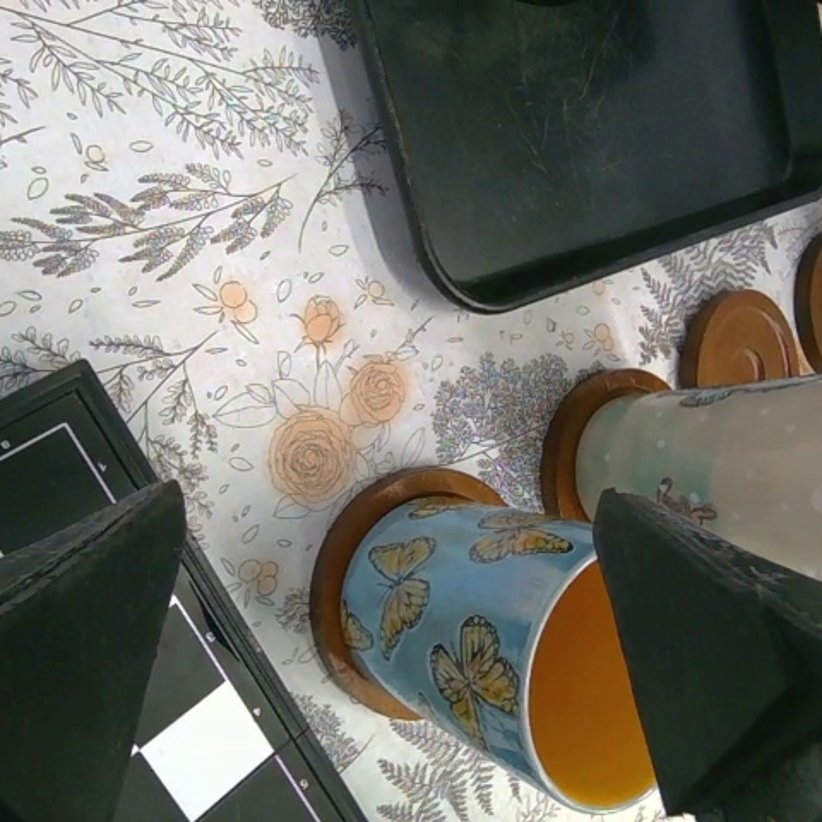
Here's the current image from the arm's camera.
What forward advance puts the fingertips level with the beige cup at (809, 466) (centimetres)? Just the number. 7.4
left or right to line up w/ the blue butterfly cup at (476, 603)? right
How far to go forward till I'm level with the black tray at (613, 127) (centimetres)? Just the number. 29.1
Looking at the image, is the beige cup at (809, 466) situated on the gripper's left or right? right
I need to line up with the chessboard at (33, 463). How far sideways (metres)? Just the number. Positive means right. -0.113
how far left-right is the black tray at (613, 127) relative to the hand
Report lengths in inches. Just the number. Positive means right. 4.5
